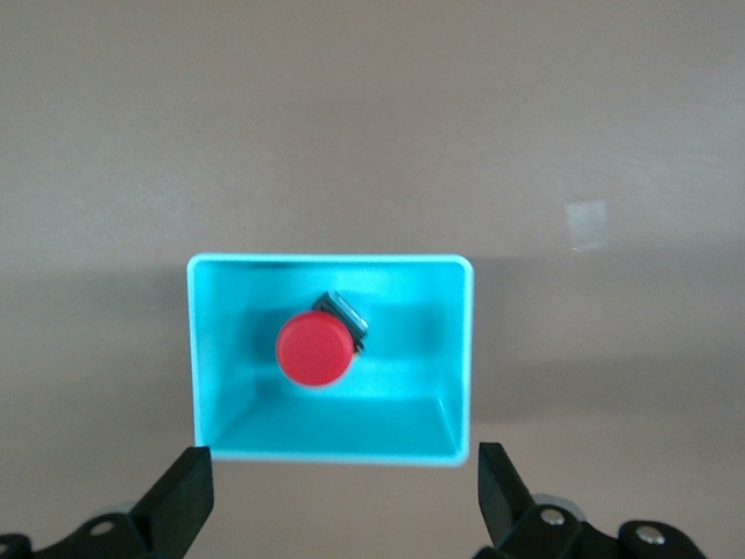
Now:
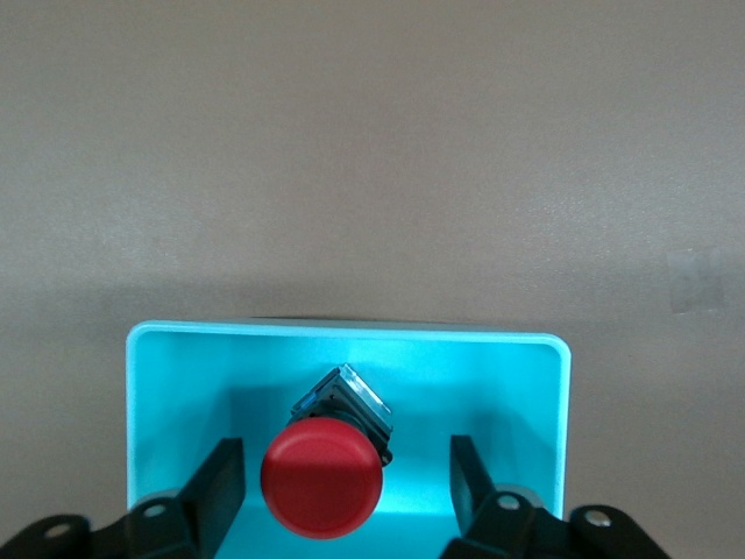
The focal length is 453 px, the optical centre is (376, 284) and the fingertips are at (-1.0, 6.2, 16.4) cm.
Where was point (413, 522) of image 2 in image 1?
[386, 405]
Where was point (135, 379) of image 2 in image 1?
[193, 292]
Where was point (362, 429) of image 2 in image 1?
[342, 323]
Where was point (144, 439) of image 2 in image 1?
[201, 326]
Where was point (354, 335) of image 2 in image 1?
[335, 260]
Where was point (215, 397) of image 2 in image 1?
[243, 314]
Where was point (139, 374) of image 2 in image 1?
[195, 289]
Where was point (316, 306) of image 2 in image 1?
[311, 249]
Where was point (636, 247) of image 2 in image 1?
[543, 201]
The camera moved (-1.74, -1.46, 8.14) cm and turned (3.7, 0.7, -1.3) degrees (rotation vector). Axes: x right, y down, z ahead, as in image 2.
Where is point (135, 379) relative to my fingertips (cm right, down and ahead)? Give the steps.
In image 1: (193, 292)
Lens distortion: small
Corrected for the turn = (193, 292) rotated by (-3.7, -0.7, 1.3) degrees = (186, 317)
Disparity in y = 317 - 379 = -62 px
Pixels from centre = 317 - 284 = 33 px
Depth = (focal length * move down - pixels from centre * move ahead) / disparity = (453 * (-1.46) - 33 * 8.14) / (-62) = (-661.38 - 268.62) / (-62) = -930 / (-62) = 15.0 cm
Right of the camera = (x - centre x) * depth / focal length = (135 - 376) * 15.0 / 453 = -8.0 cm
Down from the camera = (y - centre y) * depth / focal length = (379 - 284) * 15.0 / 453 = 3.1 cm
Offset = (right, down, depth) - fingertips = (-8.0, 3.1, 15.0) - (-1.0, 6.2, 16.4) = (-7.0, -3.1, -1.4) cm
Between the fingers? no
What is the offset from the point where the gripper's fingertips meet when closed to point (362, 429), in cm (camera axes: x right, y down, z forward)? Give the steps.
In image 1: (342, 323)
Lens distortion: small
Corrected for the turn = (342, 323) rotated by (-3.7, -0.7, 1.3) degrees = (335, 352)
Disparity in y = 352 - 429 = -77 px
Pixels from centre = 352 - 284 = 68 px
Depth = (focal length * move down - pixels from centre * move ahead) / disparity = (453 * (-1.46) - 68 * 8.14) / (-77) = (-661.38 - 553.52) / (-77) = -1214.9 / (-77) = 15.8 cm
Right of the camera = (x - centre x) * depth / focal length = (362 - 376) * 15.8 / 453 = -0.5 cm
Down from the camera = (y - centre y) * depth / focal length = (429 - 284) * 15.8 / 453 = 5.1 cm
Offset = (right, down, depth) - fingertips = (-0.5, 5.1, 15.8) - (-1.0, 6.2, 16.4) = (0.5, -1.1, -0.6) cm
Between the fingers? maybe
